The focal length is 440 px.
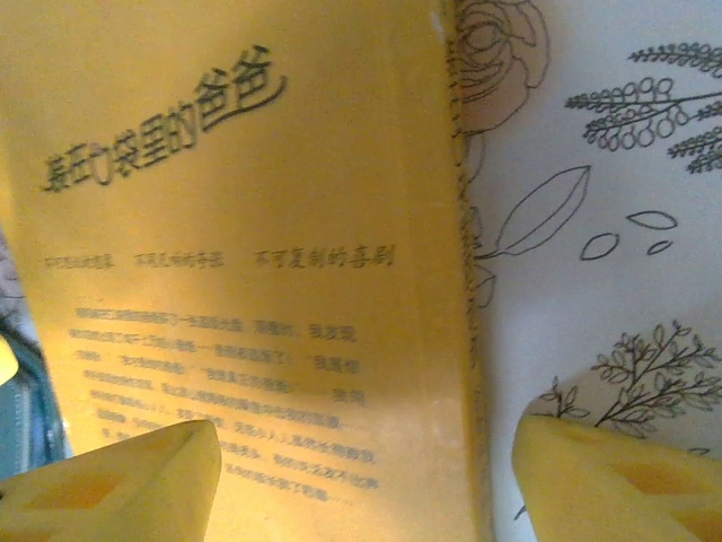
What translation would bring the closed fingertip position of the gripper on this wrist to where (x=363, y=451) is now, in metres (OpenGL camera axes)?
(-0.001, -0.004, -0.003)

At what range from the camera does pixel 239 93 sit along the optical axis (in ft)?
0.289

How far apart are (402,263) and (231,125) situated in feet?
0.150

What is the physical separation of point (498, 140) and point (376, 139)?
0.071 ft

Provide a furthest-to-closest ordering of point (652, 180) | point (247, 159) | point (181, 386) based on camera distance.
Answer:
point (181, 386), point (247, 159), point (652, 180)

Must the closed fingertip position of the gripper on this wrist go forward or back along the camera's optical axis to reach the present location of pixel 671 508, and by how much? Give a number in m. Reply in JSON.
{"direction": "back", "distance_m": 0.035}

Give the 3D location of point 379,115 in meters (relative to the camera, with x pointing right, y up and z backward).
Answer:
(0.003, 0.027, -0.076)

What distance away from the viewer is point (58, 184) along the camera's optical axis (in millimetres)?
125

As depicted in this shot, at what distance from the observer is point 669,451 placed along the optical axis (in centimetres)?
7.2

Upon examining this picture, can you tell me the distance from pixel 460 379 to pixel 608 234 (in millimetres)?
36

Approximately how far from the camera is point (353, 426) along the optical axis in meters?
0.096

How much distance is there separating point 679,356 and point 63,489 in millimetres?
102

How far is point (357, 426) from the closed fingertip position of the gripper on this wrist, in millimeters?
4

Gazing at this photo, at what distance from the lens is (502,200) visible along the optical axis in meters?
0.080

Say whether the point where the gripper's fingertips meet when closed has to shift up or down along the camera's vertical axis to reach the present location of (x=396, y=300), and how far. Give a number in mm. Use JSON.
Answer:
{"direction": "up", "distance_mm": 30}

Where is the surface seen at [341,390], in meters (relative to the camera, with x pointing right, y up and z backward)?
(-0.005, -0.026, -0.095)

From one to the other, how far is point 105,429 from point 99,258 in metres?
0.061

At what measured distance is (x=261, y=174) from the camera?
0.090 m

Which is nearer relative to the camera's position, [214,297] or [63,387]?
[214,297]

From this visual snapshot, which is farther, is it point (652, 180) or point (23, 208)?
point (23, 208)

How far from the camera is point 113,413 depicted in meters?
0.140

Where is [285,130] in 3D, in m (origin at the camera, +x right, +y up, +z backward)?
(-0.015, 0.027, -0.085)

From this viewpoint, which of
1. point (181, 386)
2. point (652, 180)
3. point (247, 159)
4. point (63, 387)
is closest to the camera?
point (652, 180)

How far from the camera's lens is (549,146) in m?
0.074

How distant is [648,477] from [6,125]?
181mm

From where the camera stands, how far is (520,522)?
0.318ft

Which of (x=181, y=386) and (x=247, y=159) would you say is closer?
(x=247, y=159)
